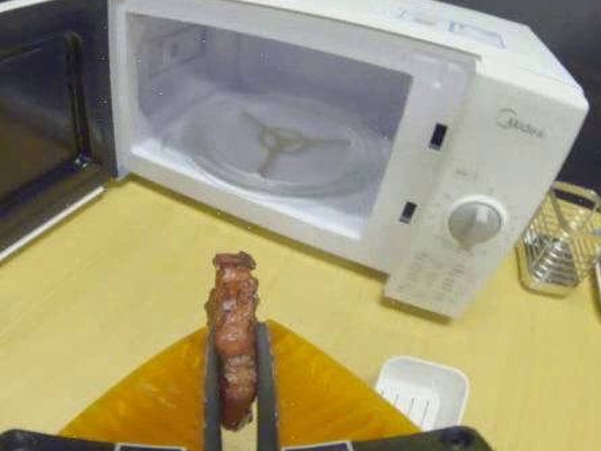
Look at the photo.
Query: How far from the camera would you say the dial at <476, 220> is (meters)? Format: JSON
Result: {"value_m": 0.291}
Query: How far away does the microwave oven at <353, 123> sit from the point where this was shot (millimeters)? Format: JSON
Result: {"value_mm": 550}
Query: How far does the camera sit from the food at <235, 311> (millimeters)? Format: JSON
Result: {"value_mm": 144}
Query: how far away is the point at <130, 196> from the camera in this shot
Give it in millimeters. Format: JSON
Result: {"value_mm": 452}
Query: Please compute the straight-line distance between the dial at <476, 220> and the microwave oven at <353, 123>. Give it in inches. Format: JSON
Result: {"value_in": 11.9}
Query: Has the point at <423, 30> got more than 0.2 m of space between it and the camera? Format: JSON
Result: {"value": true}
